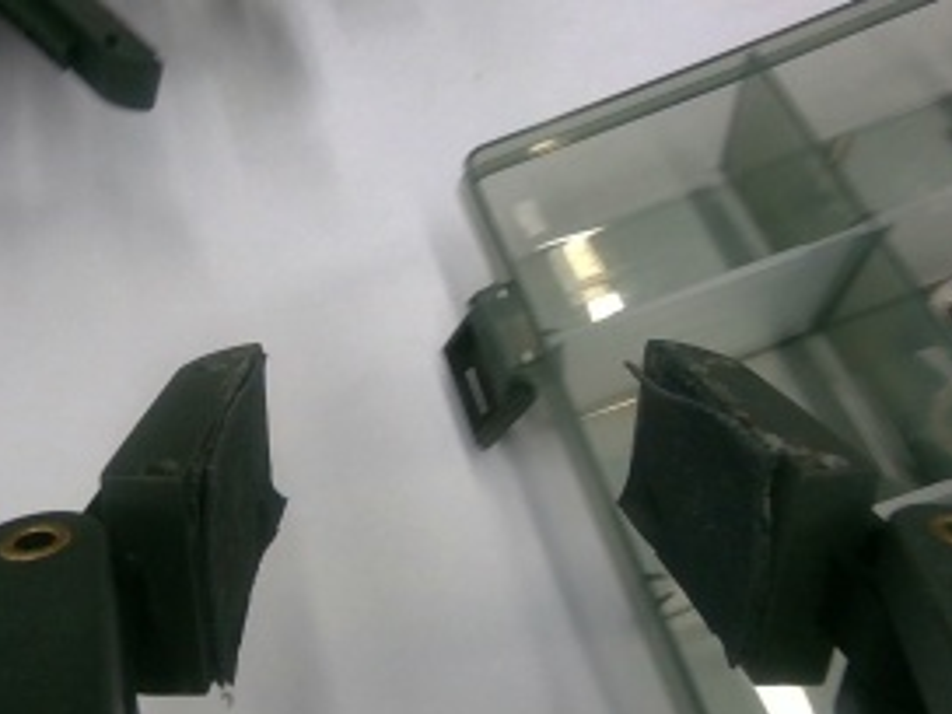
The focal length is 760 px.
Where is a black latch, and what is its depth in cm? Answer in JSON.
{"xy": [488, 372], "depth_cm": 16.6}
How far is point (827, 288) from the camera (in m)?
0.155
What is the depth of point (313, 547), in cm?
18.1
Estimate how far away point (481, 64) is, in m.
0.226
